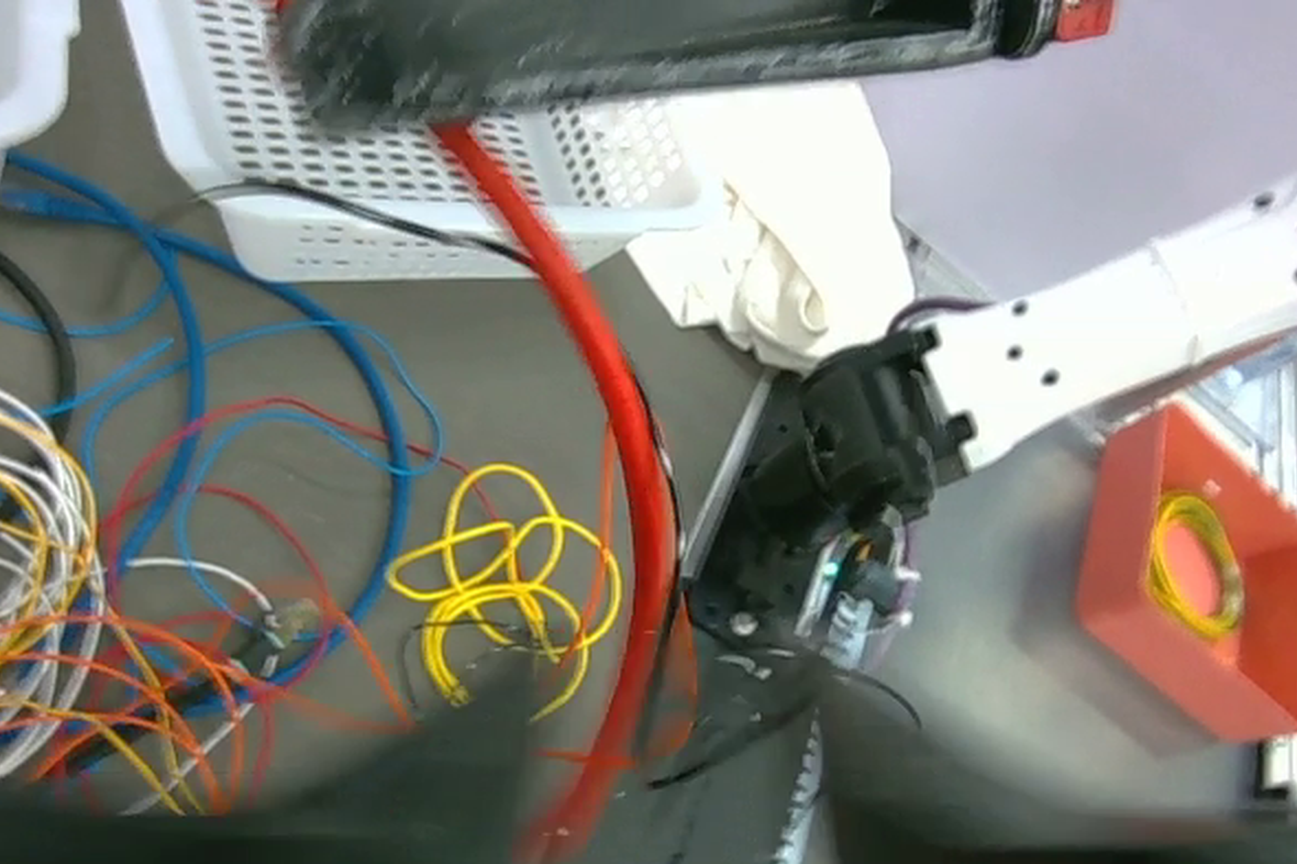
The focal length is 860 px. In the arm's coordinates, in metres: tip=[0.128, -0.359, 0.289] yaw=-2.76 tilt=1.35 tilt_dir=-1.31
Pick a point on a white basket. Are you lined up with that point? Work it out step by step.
White basket: pixel (612, 174)
Spot straight below the gripper: (380, 819)
Error right in the image ≈ 0.070 m
Error up in the image ≈ 0.359 m
Image right, in the arm's axes = (cos(yaw), sin(yaw)) = (cos(-2.76), sin(-2.76)) = (-0.928, -0.372)
Image up, in the arm's axes = (-sin(yaw), cos(yaw)) = (0.372, -0.928)
Move = error right * image right + error up * image up = 0.070 * (-0.928, -0.372) + 0.359 * (0.372, -0.928) = (0.069, -0.359) m
Goal = tip + move = (0.128, -0.359) + (0.069, -0.359) = (0.197, -0.718) m
Distance to move = sqrt(0.069^2 + (-0.359)^2) = 0.366 m
Lined up (within 0.02 m)? 0.366 >= 0.02, so no
